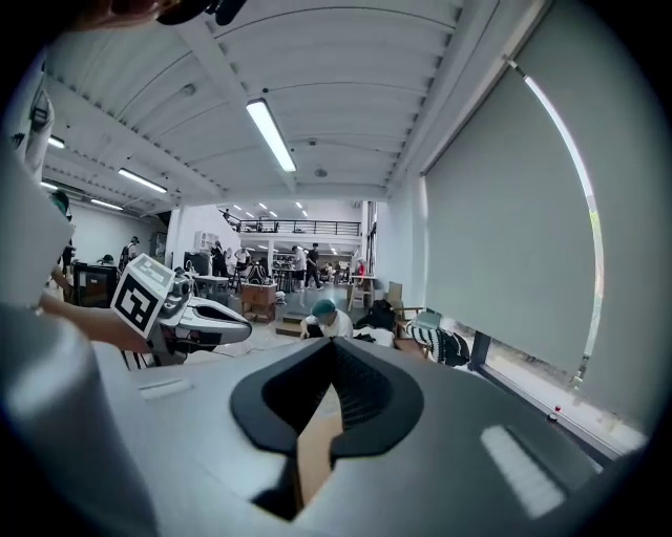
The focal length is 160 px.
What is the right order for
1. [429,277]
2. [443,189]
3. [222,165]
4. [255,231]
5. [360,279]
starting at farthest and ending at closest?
[255,231]
[360,279]
[222,165]
[429,277]
[443,189]

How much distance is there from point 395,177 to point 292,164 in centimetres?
167.7

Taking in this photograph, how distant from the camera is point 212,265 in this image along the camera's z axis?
4.20 metres

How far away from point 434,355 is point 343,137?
2.57 meters

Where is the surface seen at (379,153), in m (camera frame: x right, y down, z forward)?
(0.673, -1.677, 2.081)

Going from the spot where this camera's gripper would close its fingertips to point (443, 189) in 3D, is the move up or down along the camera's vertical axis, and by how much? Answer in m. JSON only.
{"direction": "up", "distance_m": 0.894}

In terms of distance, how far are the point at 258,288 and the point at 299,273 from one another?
1896mm

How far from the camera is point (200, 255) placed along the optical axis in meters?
3.81

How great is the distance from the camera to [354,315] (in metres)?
3.12

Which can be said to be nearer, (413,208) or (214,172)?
(413,208)

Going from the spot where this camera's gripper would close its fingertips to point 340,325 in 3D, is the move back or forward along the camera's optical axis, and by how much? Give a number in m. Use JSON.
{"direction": "forward", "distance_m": 1.497}

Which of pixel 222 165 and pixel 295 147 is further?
pixel 222 165

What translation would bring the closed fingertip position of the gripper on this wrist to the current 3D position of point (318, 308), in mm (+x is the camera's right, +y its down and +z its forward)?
(-165, 415, 1488)

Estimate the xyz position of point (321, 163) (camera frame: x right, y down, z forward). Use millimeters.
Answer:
(-227, -1699, 2404)

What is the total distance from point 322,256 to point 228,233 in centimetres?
384.1

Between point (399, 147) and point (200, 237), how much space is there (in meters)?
6.23

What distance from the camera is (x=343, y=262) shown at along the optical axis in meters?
5.12

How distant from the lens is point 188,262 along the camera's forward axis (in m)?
3.31

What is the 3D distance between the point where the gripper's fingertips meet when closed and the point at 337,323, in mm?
1618

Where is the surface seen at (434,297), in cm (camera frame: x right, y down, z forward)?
(118.1, 40.3, 169.2)

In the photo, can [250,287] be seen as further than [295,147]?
Yes

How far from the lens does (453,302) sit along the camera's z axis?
132.3 centimetres

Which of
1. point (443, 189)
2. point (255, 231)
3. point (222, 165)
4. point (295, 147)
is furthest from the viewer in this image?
point (255, 231)

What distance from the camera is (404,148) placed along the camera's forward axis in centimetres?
182.3

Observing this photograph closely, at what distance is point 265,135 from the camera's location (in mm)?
1391

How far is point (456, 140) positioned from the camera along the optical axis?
111.8cm

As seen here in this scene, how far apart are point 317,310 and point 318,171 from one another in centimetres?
187.3
